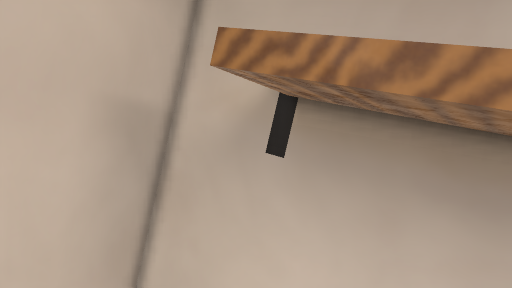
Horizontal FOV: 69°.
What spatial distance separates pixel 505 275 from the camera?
0.48 meters

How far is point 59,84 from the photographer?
59.9 cm

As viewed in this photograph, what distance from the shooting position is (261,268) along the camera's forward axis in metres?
0.67

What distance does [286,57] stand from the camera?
1.381 feet

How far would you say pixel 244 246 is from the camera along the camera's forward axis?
2.278 ft

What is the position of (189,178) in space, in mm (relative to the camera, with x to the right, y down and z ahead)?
(-138, 72, 778)

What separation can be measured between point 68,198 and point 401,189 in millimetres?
556

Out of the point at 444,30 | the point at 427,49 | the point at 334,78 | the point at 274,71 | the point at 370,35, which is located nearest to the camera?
the point at 427,49

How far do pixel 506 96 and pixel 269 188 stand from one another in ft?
1.40

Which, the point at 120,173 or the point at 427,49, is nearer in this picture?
the point at 427,49

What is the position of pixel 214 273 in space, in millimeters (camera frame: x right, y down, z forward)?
(-81, 252, 727)

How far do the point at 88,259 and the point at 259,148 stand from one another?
39.4cm

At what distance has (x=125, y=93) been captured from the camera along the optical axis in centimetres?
70.4

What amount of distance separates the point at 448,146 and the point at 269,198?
30.2cm

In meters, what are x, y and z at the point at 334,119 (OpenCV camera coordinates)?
(0.130, -0.040, 0.617)

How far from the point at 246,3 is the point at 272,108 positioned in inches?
8.68

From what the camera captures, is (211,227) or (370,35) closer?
(370,35)

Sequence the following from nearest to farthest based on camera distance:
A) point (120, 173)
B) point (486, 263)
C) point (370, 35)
point (486, 263)
point (370, 35)
point (120, 173)

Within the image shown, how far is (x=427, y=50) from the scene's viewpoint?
0.34 meters

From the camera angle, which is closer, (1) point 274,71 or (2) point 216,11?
(1) point 274,71

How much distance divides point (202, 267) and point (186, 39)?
47.4 centimetres

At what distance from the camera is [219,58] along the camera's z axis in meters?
0.47

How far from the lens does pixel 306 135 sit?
0.64 meters
